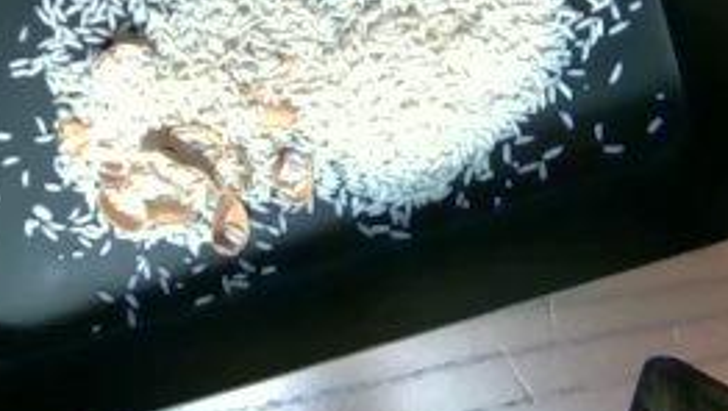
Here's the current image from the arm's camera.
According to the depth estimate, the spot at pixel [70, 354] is 30.5 centimetres from the camera.
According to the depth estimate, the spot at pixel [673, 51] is 28.5 centimetres from the camera.
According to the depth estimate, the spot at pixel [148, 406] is 28.7 centimetres from the camera.
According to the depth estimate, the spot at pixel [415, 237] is 30.0 centimetres from the camera.
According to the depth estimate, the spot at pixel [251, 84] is 27.3 centimetres from the camera.
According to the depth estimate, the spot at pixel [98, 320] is 30.3 centimetres from the camera.
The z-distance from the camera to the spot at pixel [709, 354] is 33.0 centimetres.
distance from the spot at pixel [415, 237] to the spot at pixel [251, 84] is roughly 7.3 centimetres
